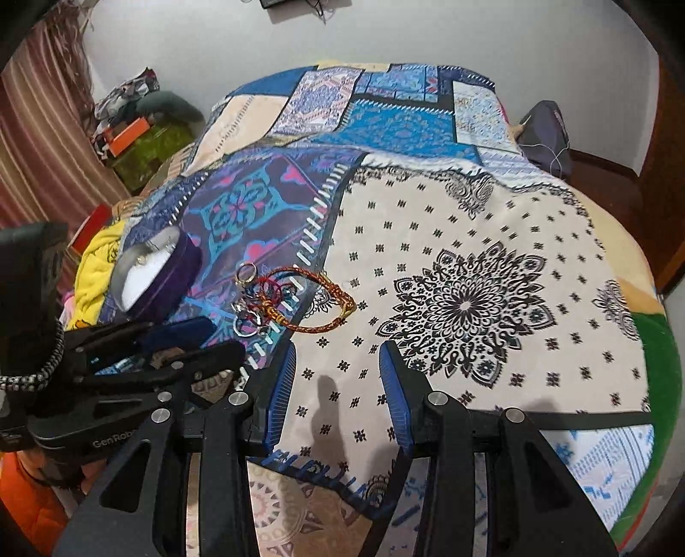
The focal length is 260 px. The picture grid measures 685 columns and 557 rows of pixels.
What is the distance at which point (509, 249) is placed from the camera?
0.455ft

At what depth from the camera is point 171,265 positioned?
194 millimetres

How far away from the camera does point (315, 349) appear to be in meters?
0.16

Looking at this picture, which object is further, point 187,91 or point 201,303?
point 187,91

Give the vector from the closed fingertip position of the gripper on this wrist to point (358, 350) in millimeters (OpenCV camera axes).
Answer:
(14, 5, 31)

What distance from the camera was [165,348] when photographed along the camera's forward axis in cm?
15.8

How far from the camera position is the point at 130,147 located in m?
1.07

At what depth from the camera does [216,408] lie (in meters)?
0.07

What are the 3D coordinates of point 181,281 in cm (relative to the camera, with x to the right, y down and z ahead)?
(-13.5, -0.2, 20.7)

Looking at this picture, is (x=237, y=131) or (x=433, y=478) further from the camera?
(x=237, y=131)

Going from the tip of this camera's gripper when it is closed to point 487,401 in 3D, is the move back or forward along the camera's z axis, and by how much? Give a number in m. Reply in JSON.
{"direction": "back", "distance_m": 0.041}

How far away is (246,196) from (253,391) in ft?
0.71

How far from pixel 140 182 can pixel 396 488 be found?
196.1 cm

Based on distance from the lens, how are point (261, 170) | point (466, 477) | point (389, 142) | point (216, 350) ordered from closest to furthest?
1. point (466, 477)
2. point (216, 350)
3. point (261, 170)
4. point (389, 142)

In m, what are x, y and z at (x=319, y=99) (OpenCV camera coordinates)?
(-0.036, -0.442, 0.524)

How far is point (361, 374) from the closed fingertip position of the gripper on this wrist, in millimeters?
26

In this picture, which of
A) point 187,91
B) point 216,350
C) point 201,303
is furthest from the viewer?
point 187,91

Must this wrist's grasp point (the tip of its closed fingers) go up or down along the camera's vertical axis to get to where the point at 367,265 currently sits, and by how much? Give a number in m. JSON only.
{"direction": "up", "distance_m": 0.050}

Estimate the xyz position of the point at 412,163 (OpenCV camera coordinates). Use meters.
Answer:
(0.078, -0.120, 0.237)

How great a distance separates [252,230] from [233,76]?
60.82 inches

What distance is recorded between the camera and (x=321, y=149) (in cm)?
28.6

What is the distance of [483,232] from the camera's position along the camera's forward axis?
6.71 inches

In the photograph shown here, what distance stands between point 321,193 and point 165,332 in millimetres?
169

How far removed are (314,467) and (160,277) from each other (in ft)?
0.60

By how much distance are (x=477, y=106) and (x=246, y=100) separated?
1.858 feet

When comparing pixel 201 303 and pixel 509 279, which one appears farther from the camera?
pixel 201 303

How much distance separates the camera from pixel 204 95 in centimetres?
121.4
